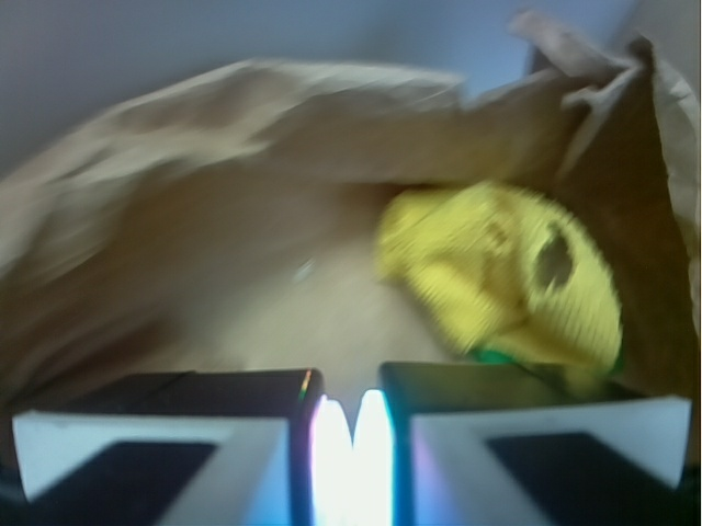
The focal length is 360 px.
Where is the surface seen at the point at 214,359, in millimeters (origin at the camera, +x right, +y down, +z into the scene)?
(-52, 40, 155)

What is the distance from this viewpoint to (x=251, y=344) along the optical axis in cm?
15.8

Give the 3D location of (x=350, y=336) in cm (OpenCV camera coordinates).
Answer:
(0.7, 3.0, 16.0)

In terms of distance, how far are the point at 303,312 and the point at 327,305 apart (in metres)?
0.011

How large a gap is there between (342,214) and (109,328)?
4.50 inches

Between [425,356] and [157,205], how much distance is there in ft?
0.414

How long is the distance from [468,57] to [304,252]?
6.32 inches

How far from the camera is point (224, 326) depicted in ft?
0.524

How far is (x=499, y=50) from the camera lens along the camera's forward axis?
0.214 m

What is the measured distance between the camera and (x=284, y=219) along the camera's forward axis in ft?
0.530

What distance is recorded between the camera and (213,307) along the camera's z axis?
161 mm

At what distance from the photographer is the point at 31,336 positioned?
0.442ft

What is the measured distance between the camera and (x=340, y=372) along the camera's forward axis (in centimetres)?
15.5

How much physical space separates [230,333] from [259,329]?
13 mm

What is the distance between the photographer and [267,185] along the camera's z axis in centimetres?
14.9

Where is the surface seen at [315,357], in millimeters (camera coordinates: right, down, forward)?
(-8, 39, 157)

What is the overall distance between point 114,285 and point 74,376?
43mm

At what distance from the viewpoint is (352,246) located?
17.1 centimetres
